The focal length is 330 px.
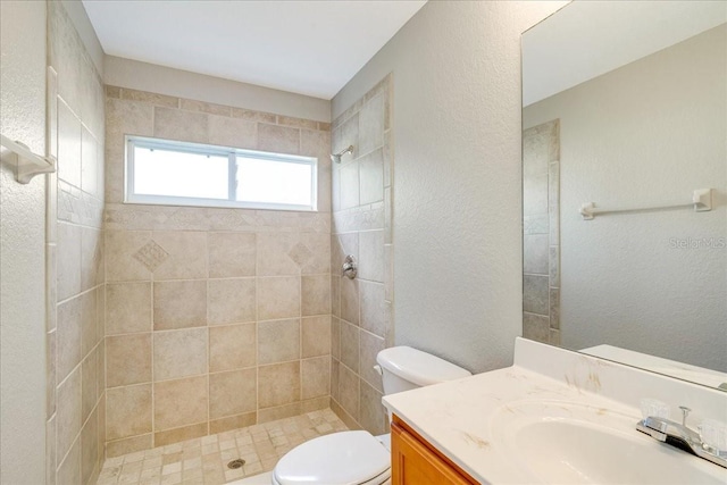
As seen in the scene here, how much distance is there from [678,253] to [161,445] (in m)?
2.74

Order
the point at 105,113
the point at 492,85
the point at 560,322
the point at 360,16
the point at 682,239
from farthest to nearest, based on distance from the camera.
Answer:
1. the point at 105,113
2. the point at 360,16
3. the point at 492,85
4. the point at 560,322
5. the point at 682,239

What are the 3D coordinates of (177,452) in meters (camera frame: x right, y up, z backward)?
(-1.16, -1.31, -2.05)

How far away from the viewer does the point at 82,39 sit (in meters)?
1.58

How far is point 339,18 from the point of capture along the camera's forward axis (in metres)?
1.69

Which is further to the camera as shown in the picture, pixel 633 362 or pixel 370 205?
pixel 370 205

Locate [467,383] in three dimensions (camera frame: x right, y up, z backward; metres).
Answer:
(0.31, -0.42, -0.99)

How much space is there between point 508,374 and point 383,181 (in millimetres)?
1198

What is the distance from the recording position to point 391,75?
184 cm

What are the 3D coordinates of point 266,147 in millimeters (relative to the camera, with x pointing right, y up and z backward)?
(-715, 703, -2428)

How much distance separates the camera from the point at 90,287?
1.73 meters

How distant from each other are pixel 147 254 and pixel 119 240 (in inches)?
6.6

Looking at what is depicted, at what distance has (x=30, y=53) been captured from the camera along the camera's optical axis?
3.48 feet

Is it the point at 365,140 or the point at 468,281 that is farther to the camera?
the point at 365,140

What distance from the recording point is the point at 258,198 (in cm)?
250

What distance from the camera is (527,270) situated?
3.62 feet

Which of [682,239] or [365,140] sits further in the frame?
[365,140]

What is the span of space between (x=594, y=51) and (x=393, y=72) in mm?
1074

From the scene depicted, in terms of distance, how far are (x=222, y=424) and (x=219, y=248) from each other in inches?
47.5

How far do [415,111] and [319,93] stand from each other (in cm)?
117

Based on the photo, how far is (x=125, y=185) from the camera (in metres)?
2.06

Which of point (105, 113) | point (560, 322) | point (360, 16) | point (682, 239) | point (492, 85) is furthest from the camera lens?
point (105, 113)

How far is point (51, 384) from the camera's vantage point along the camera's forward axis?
1.21 meters
